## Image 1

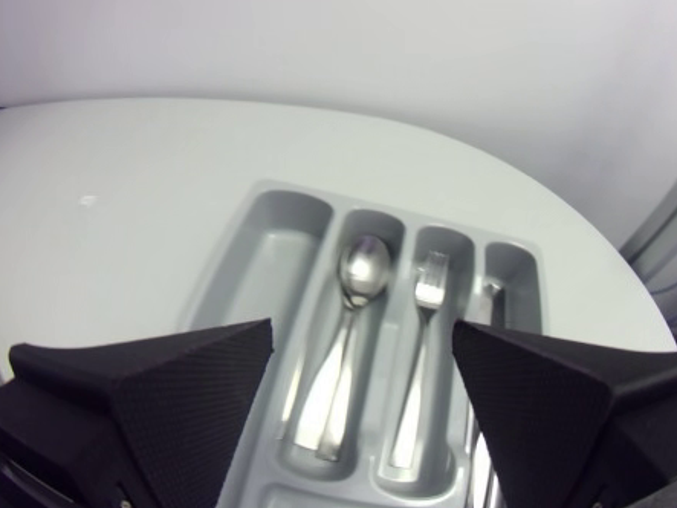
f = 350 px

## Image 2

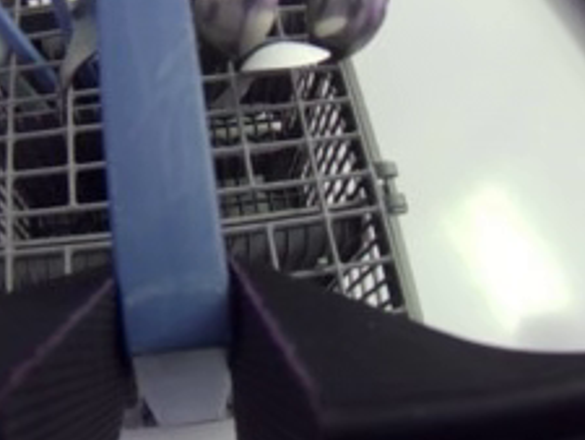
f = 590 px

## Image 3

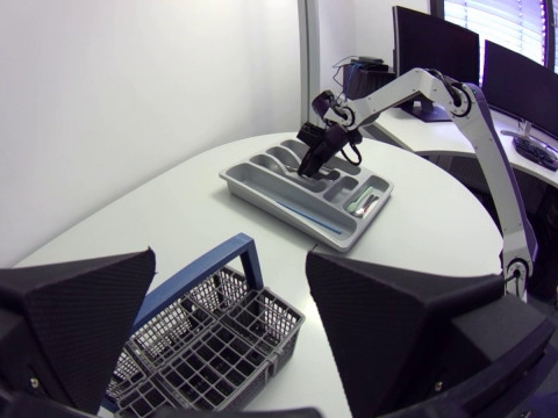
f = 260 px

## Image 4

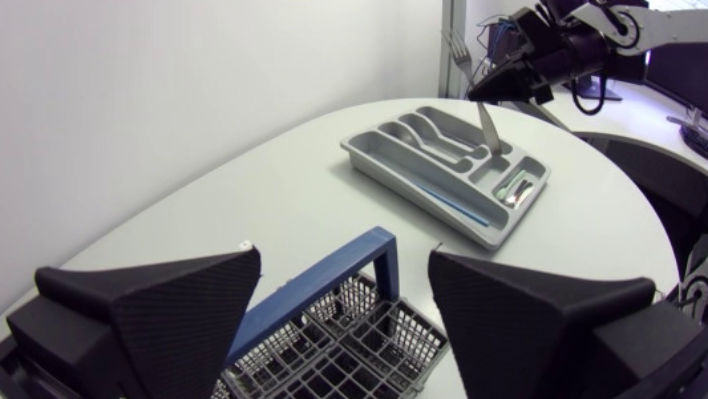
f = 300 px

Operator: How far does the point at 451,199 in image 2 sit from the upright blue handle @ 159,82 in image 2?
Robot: 255 millimetres.
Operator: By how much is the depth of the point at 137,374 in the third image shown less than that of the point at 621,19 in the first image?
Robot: 89 millimetres.
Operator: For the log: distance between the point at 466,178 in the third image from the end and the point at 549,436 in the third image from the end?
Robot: 306 millimetres.
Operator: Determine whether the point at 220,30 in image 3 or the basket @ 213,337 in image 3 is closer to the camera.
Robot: The basket @ 213,337 in image 3.
